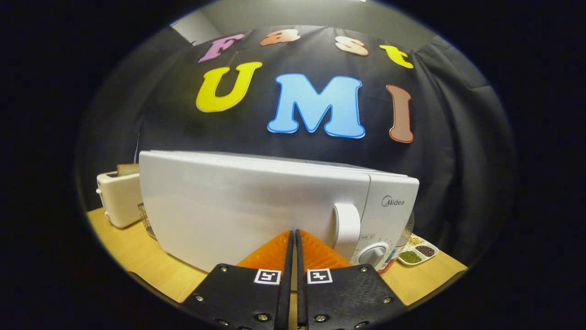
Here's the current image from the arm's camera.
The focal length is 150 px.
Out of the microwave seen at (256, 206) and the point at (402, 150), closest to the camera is the microwave seen at (256, 206).
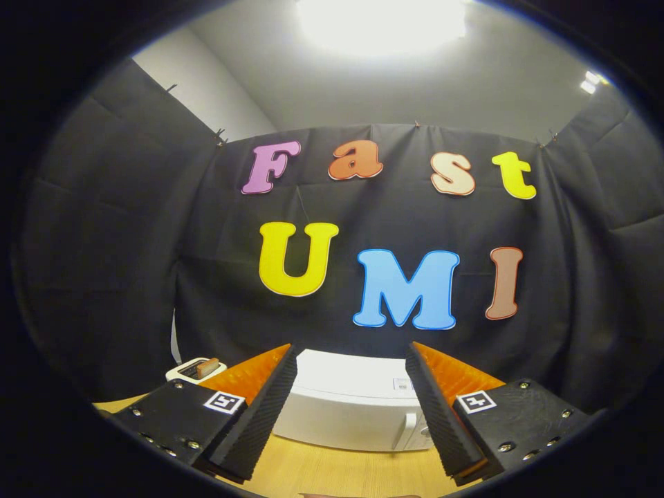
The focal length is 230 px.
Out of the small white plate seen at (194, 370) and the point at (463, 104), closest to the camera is the small white plate seen at (194, 370).
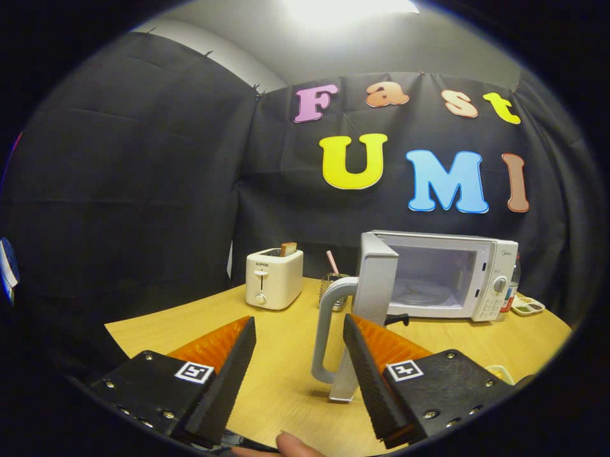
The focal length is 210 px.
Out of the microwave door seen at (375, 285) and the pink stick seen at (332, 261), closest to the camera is the microwave door.
